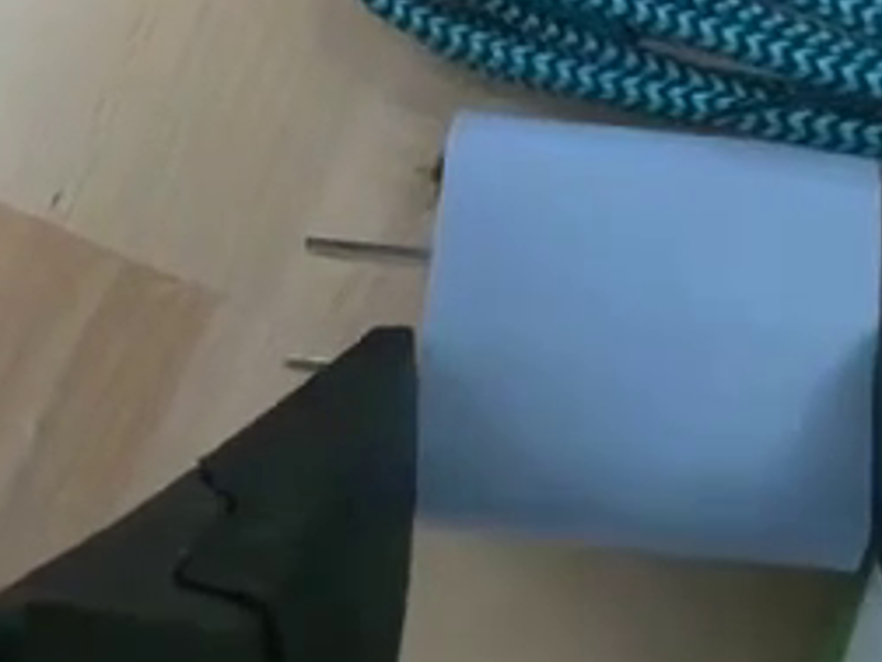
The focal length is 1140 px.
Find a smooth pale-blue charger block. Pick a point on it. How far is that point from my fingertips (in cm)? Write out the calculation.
Where the fingertips would meet: pixel (641, 369), depth ≈ 10.9 cm
Smooth pale-blue charger block: pixel (656, 341), depth ≈ 10.7 cm
Forward = object depth - fingertip depth = 10.7 - 10.9 = -0.2 cm
Right of the fingertips ≈ 0.1 cm
Down from the fingertips ≈ -0.3 cm
Distance = sqrt(forward^2 + right^2 + down^2) = sqrt((-0.2)^2 + 0.1^2 + (-0.3)^2) = 0.4 cm
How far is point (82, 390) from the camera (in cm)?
13.2
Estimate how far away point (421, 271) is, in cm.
13.4
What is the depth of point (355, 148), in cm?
13.9
